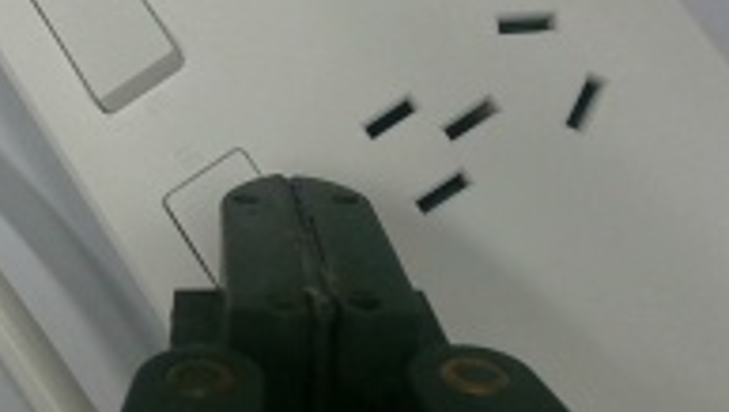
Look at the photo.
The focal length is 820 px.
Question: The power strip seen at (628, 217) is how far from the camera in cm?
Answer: 11.9 cm.

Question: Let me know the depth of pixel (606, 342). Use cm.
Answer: 11.7 cm.

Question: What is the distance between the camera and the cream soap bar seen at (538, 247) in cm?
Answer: Cream soap bar not visible.

